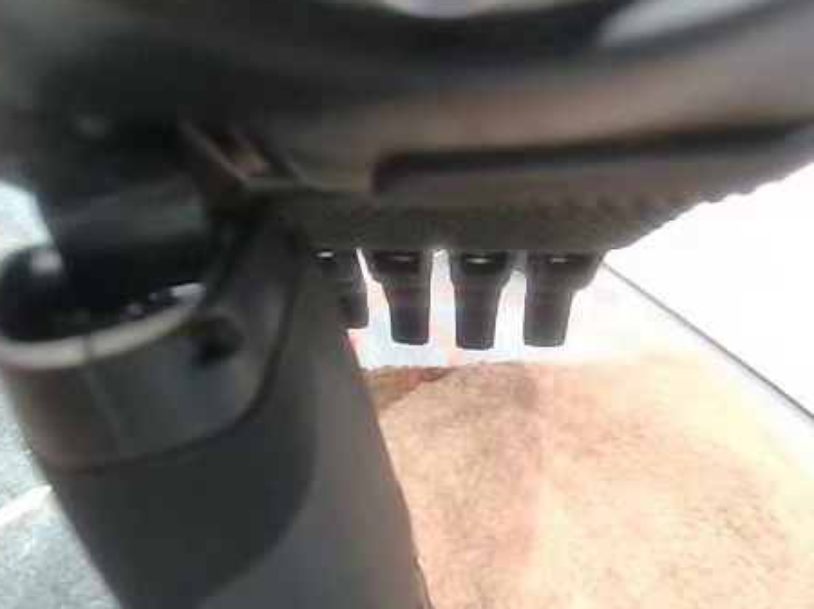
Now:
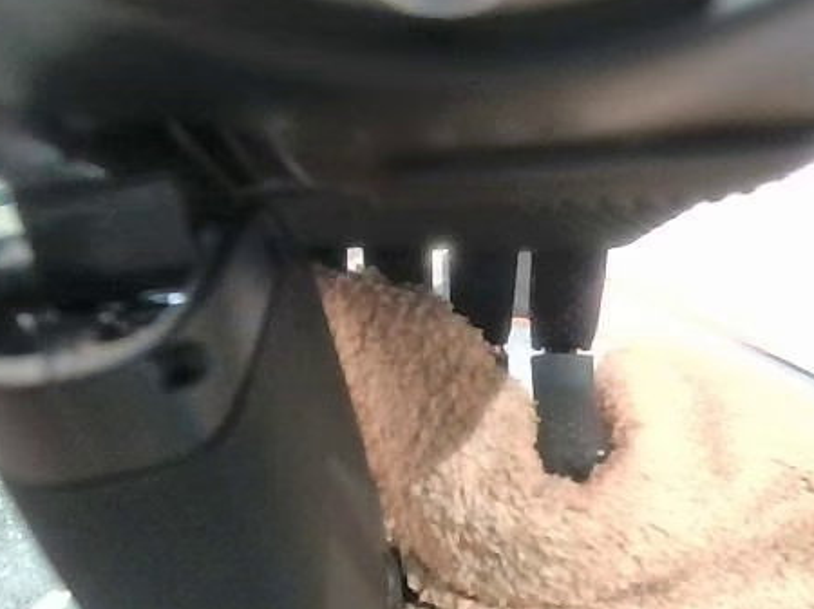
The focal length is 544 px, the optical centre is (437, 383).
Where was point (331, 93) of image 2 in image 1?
on the gripper
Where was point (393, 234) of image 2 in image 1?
on the gripper
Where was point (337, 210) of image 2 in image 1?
on the gripper
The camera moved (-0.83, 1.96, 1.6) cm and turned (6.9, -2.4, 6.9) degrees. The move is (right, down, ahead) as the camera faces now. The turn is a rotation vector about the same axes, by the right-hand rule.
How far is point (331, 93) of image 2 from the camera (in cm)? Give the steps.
Same point in image 1: it moves with the camera, so can't triangulate
Estimated depth: about 4.9 cm
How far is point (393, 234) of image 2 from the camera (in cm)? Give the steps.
Same point in image 1: it moves with the camera, so can't triangulate
Estimated depth: about 7.3 cm
